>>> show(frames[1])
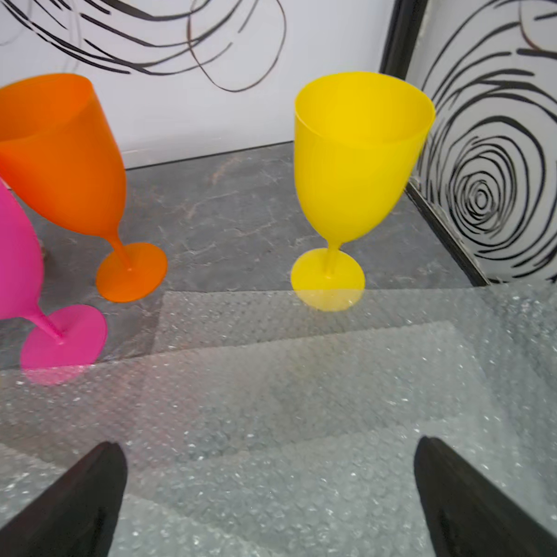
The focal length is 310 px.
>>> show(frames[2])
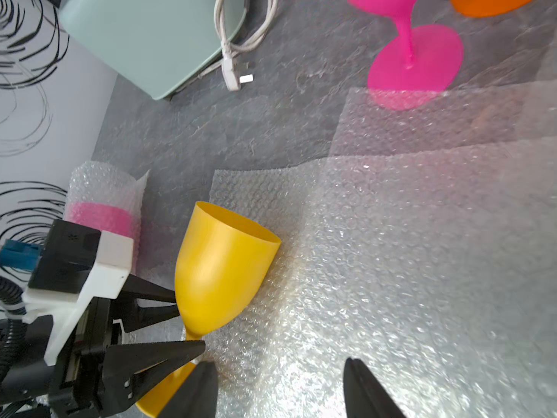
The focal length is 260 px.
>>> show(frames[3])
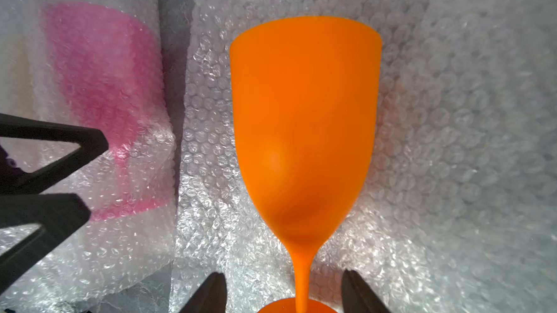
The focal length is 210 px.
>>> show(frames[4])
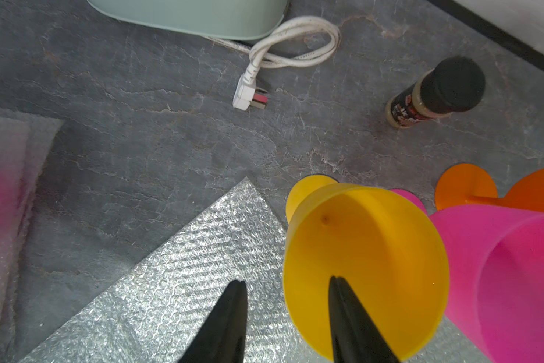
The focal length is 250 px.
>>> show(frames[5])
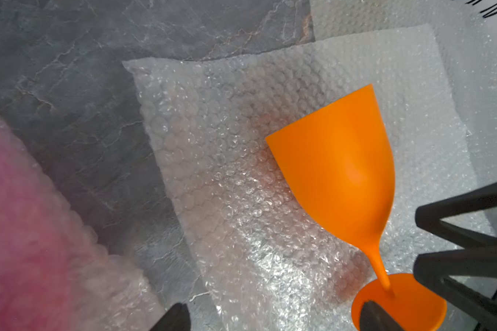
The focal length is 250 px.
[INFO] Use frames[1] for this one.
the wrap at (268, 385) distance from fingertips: 166 mm
